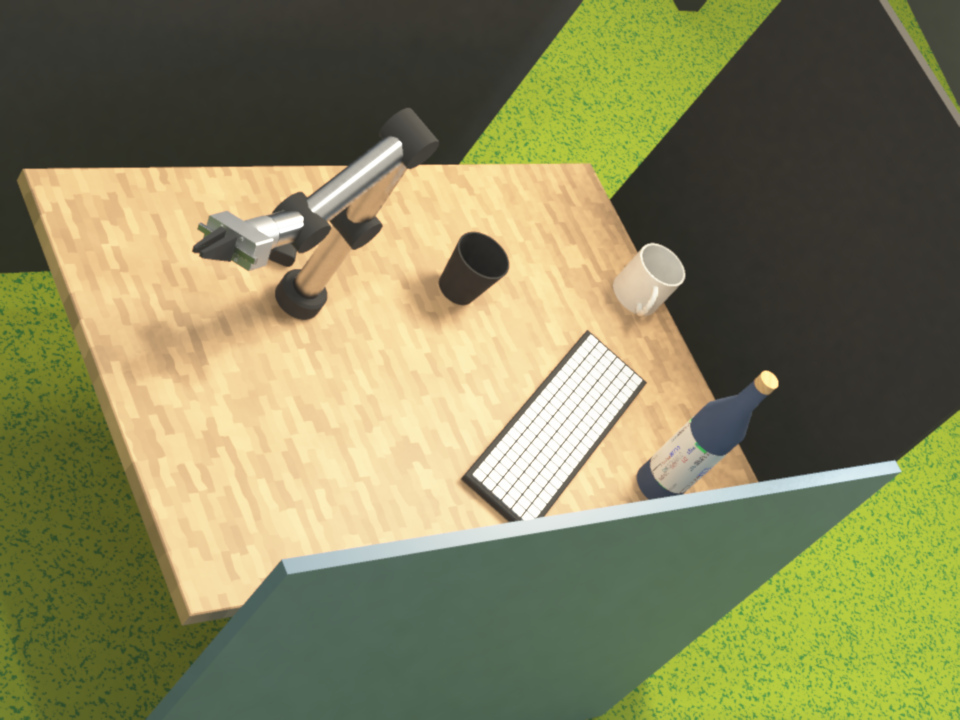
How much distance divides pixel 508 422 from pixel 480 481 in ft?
0.46

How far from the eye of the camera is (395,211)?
3017 mm

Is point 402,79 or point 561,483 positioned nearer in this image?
point 561,483

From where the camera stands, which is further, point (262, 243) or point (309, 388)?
point (309, 388)

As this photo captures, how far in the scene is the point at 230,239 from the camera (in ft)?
7.70

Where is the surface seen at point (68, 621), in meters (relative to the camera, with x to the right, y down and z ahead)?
(-0.656, 0.417, 3.008)

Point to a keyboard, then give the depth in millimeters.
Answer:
(555, 431), 2890 millimeters

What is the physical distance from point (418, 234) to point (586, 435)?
1.386 ft

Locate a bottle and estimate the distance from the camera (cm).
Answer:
[702,442], 282.0 cm

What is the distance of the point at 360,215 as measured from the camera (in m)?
2.62

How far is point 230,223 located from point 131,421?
1.080ft

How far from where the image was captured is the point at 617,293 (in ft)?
10.39

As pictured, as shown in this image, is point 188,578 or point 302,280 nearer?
point 188,578

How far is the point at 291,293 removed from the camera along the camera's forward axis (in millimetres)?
2751

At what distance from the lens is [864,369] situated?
10.061 ft

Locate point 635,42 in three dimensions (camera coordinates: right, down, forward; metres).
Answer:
(0.391, -0.799, 4.750)

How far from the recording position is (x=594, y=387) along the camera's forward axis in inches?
117.57

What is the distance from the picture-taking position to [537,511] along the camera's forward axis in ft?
9.09

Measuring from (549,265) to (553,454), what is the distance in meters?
0.40
